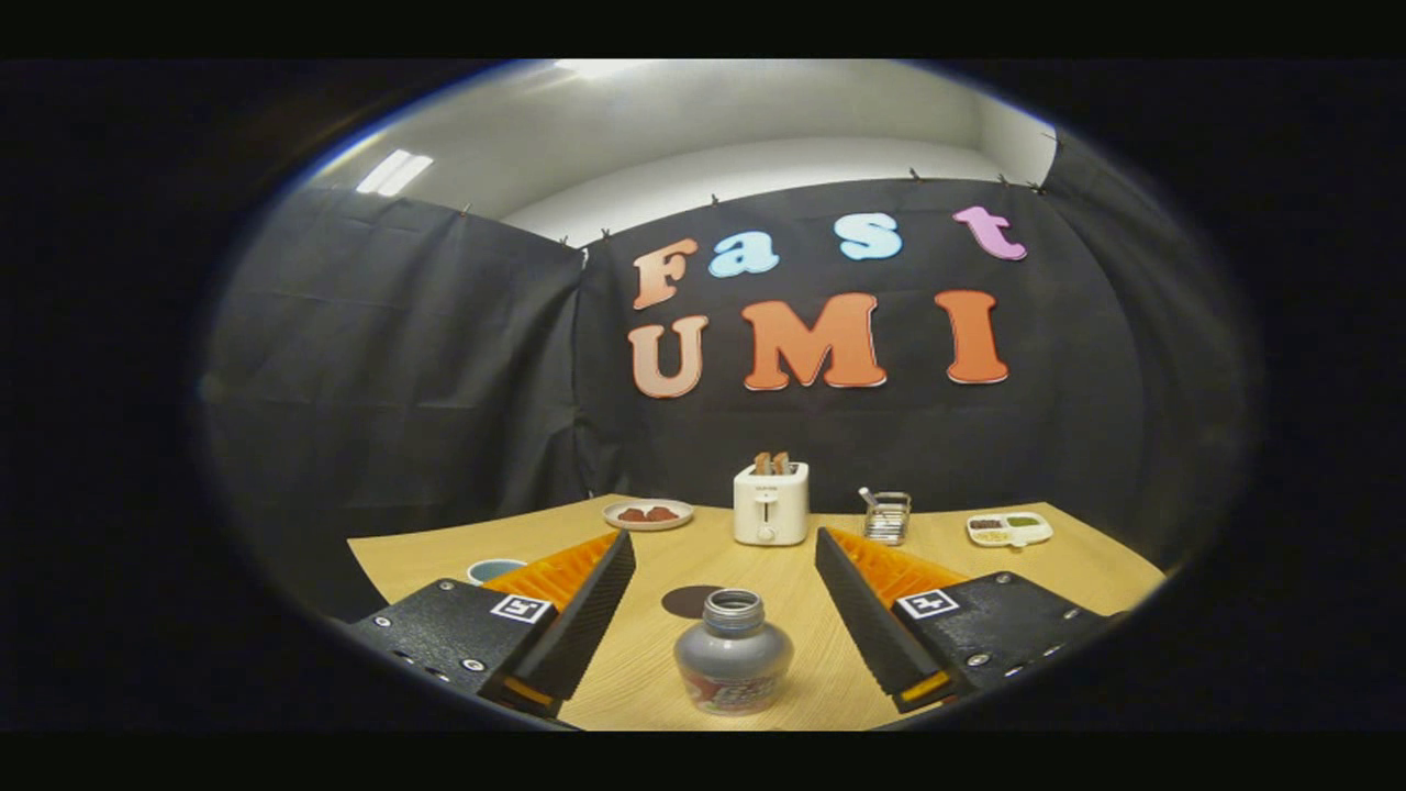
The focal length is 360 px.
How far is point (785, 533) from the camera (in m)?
0.576
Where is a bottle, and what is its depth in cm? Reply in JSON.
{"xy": [734, 649], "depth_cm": 16.0}
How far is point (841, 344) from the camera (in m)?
0.846
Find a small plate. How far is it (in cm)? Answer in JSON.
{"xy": [676, 507], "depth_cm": 87.5}
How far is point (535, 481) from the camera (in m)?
0.984
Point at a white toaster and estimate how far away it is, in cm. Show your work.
Position in the image: (769, 498)
Edges: (734, 504), (807, 504)
Apparent span = 807 - 734 = 73 px
Actual span ≈ 12.7 cm
Depth = focal length * actual span / apparent span = 360 * 12.7 / 73 = 62.6 cm
